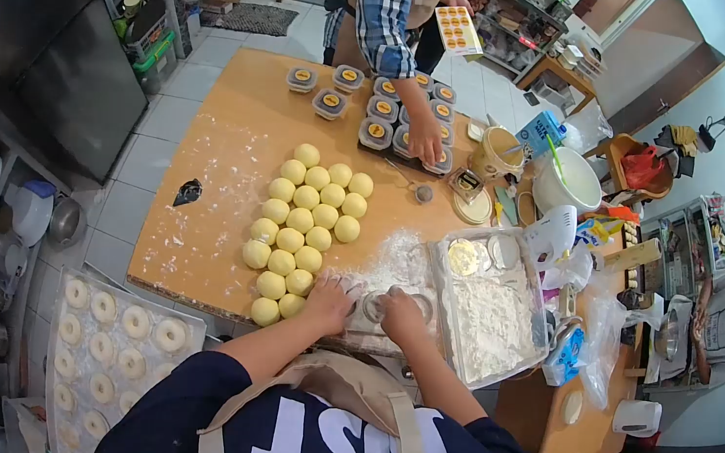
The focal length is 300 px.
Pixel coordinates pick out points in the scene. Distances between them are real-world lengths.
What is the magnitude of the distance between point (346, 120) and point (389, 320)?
1.678 feet

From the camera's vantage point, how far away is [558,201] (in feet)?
2.347

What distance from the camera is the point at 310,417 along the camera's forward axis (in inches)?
8.57

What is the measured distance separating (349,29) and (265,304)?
775mm

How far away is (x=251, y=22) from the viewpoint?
1.686m

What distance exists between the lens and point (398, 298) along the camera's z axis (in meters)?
0.519

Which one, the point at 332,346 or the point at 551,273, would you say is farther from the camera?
the point at 551,273

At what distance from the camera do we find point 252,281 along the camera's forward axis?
0.577 metres

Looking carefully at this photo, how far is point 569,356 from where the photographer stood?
0.631 m

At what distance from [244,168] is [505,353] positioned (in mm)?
775

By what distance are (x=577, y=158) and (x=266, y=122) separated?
0.911 metres

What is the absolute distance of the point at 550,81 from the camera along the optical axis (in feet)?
7.071

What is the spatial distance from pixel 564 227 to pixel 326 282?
0.589 metres

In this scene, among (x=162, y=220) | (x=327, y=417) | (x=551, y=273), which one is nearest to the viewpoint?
(x=327, y=417)

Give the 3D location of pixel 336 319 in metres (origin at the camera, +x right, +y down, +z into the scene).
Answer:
(-0.046, 0.164, 0.510)

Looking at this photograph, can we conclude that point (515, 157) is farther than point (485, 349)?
Yes

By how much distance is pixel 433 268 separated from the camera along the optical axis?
2.258 feet

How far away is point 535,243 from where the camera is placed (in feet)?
2.313

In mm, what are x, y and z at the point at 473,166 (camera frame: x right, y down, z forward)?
(313, -169, 796)

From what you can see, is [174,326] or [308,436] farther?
[174,326]

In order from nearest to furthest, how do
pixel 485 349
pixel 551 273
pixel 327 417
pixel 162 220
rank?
pixel 327 417, pixel 162 220, pixel 485 349, pixel 551 273

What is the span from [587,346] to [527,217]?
0.442m

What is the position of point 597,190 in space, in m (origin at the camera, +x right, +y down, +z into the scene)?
(0.710, -0.106, 0.695)
